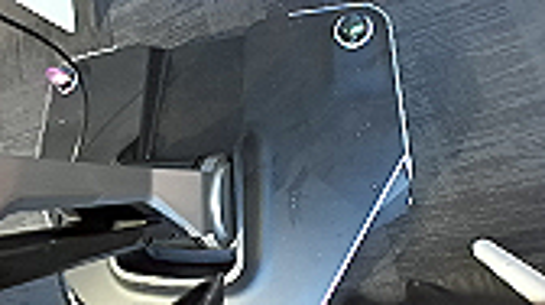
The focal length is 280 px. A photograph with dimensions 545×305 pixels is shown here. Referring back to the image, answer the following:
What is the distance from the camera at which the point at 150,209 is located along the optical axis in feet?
1.023

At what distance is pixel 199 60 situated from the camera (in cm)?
53.1

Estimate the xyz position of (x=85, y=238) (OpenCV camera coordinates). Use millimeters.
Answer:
(-173, 81, 273)

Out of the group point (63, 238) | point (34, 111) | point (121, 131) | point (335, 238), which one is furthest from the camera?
point (34, 111)

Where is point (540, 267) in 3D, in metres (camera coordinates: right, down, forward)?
(0.525, 0.215, 0.535)

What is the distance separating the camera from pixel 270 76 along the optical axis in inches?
17.63

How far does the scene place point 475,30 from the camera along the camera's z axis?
0.633 meters

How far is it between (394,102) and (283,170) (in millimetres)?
178

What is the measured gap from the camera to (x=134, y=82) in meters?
0.521

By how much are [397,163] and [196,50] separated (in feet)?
1.345

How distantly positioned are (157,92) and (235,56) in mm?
161

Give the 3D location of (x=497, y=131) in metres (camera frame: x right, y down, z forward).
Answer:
(0.491, -0.050, 0.592)

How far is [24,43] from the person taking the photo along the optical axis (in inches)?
37.86

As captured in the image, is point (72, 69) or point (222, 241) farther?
point (72, 69)

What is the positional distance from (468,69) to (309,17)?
424 millimetres

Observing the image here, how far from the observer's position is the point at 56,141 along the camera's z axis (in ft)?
1.771

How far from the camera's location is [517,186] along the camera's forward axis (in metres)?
0.569

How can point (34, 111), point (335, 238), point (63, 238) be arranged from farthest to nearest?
point (34, 111) > point (335, 238) > point (63, 238)

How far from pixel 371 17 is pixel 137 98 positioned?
41.1 cm

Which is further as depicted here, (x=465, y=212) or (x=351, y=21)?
(x=465, y=212)

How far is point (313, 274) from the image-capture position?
0.366 metres

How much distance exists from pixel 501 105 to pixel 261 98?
1.746 feet

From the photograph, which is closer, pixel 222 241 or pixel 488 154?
pixel 222 241
